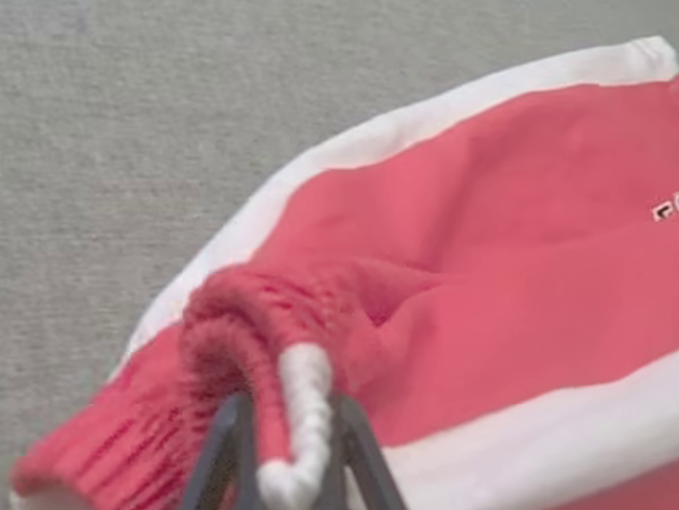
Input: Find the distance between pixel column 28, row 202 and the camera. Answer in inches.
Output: Around 6.7 in.
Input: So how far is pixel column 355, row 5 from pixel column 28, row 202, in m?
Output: Around 0.150 m.
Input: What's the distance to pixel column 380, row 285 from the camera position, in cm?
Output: Around 15.9 cm.
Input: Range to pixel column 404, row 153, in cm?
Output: Around 21.3 cm.
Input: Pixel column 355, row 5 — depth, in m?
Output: Around 0.279 m.
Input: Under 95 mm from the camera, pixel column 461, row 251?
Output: No.
